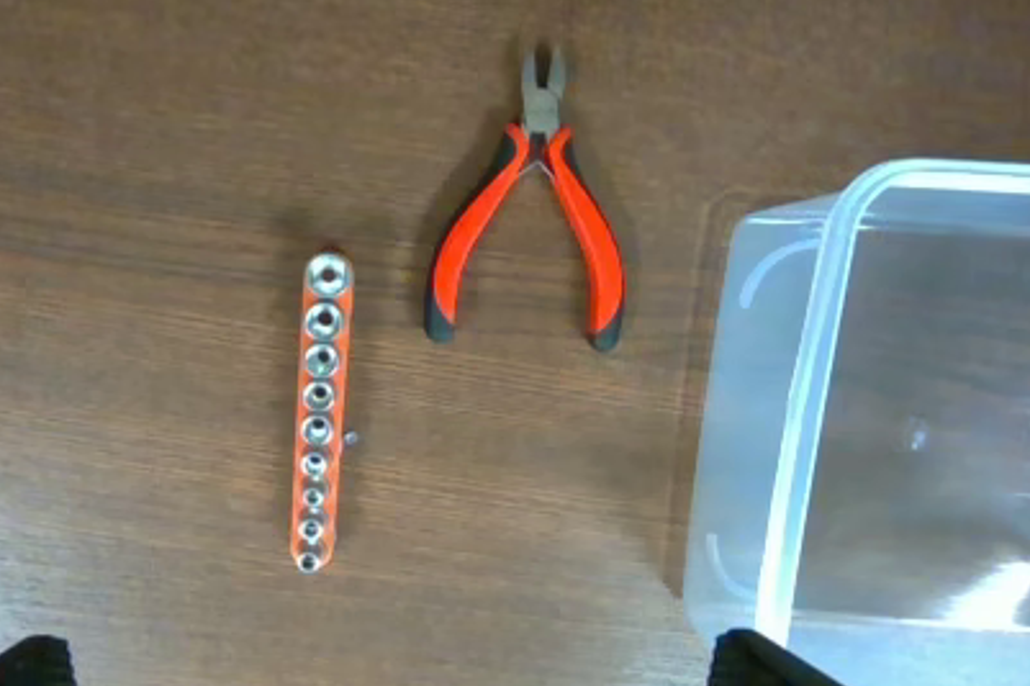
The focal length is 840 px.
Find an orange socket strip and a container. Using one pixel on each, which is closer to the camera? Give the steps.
Orange socket strip: at (330, 281), depth ≈ 29.9 cm
Container: at (956, 494), depth ≈ 33.3 cm
Compare the depths: 29.9 < 33.3
Closer: orange socket strip
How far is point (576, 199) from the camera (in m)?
0.30
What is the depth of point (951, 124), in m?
0.31
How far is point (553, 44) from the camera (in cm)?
30.4
